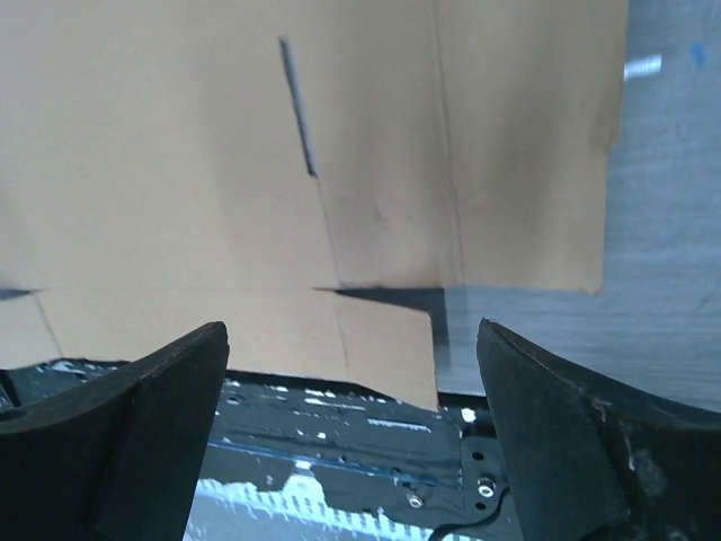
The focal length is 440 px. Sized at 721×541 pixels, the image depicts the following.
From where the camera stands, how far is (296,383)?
280mm

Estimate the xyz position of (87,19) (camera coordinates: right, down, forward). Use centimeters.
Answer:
(-13.3, -12.7, 21.7)

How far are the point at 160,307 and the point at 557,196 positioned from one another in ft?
0.798

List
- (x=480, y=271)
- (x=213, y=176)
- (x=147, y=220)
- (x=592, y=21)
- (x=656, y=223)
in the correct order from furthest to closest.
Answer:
(x=147, y=220) > (x=213, y=176) > (x=480, y=271) > (x=656, y=223) > (x=592, y=21)

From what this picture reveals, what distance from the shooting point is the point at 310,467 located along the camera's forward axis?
30.5 centimetres

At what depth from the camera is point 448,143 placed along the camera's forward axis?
0.606 ft

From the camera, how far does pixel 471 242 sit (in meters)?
0.200

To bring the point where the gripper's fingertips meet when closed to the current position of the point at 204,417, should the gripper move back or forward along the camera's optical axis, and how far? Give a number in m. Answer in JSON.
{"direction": "back", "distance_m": 0.023}

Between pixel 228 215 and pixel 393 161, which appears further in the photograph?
pixel 228 215

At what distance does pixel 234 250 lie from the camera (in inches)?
9.77

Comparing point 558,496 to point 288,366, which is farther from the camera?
point 288,366

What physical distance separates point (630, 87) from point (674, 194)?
1.72 inches

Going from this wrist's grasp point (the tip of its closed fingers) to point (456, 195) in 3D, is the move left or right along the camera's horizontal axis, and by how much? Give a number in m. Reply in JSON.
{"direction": "right", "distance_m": 0.047}

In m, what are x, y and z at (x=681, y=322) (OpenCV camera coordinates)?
(0.138, 0.020, 0.184)

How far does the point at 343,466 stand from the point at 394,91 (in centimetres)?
23.4

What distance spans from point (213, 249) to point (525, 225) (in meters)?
0.167

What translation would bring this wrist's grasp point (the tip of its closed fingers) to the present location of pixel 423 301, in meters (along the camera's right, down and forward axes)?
(0.036, -0.005, 0.073)

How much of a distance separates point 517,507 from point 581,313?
0.112 meters

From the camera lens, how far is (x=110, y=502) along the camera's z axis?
7.9cm

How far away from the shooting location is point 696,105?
15.2 cm

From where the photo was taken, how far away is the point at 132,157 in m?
0.244

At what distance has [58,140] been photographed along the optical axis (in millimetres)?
258

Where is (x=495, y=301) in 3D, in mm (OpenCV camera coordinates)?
(66, 12, 209)

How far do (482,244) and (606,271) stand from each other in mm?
52

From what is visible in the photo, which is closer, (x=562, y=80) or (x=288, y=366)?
(x=562, y=80)

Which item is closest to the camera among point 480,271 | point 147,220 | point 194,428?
point 194,428

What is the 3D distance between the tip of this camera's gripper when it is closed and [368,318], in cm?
8.7
